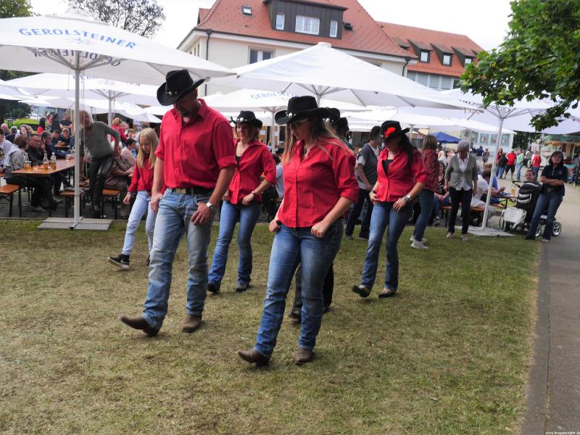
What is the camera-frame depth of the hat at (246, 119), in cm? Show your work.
Opposite edges: (233, 120), (262, 126)
True size across the view ≈ 26.2 cm
Size in the image = √((262 − 233)² + (126 − 120)²) = 30 px
Focal length ≈ 470 px
Depth = focal length × true size ÷ size in the image = 470 × 26.2 ÷ 30 = 410.5 cm
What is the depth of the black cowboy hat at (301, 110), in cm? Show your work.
Opposite edges: (274, 118), (328, 110)
True size across the view ≈ 34.0 cm
Size in the image = √((328 − 274)² + (118 − 110)²) = 55 px
Depth = focal length × true size ÷ size in the image = 470 × 34.0 ÷ 55 = 290.5 cm
